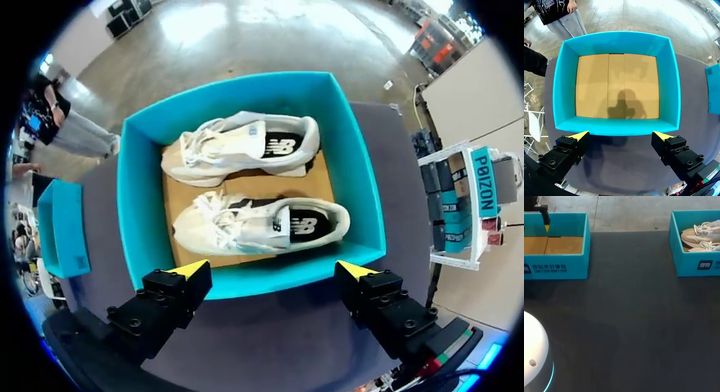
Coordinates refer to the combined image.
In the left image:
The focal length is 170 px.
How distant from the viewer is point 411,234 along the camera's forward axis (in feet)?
1.130

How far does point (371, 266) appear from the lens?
1.087 feet

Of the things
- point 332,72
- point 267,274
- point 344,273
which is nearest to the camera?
point 344,273

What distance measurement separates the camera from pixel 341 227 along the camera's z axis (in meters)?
0.218

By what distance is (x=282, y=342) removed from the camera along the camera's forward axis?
0.303 m

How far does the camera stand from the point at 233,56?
48.15 inches

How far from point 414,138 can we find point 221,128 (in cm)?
151.4

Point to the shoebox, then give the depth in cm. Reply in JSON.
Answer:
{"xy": [131, 205], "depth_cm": 20.8}

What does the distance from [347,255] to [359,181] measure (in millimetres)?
112

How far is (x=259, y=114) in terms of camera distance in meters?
0.239

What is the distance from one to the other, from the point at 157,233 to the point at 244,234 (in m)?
0.190

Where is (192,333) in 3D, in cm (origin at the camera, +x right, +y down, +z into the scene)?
(-19.8, 32.7, 29.3)

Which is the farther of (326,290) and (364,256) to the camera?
(326,290)

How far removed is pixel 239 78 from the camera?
0.680 feet

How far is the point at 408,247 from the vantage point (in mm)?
341

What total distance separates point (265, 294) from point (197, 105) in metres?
0.377

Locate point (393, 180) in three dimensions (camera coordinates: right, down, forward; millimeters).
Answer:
(302, -52, 357)

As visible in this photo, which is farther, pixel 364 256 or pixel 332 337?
pixel 332 337
